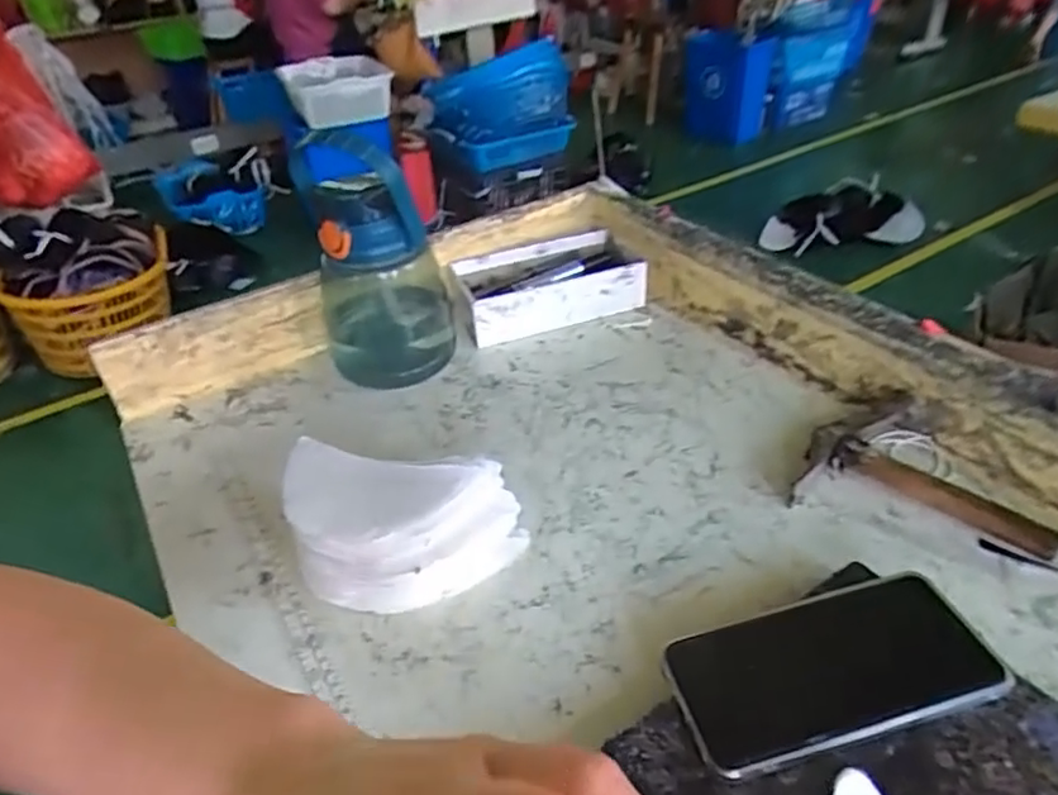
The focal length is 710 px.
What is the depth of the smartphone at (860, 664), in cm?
37.7
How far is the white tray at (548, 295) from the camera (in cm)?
75.6
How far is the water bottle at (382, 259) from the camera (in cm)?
63.8
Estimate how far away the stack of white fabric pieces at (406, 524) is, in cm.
47.7
